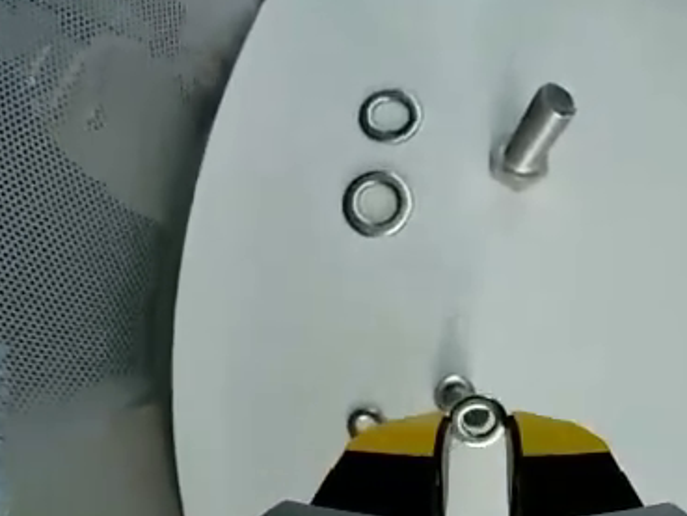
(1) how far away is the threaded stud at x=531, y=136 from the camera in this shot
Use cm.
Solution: 16
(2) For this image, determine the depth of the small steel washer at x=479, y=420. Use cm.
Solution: 12
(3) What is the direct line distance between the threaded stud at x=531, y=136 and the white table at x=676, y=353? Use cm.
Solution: 16
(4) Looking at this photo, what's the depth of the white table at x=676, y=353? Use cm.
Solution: 16
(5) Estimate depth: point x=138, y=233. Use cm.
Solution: 23
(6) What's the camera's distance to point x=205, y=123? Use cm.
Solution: 26
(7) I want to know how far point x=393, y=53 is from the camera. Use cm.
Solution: 23
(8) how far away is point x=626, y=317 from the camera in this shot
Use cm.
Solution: 17
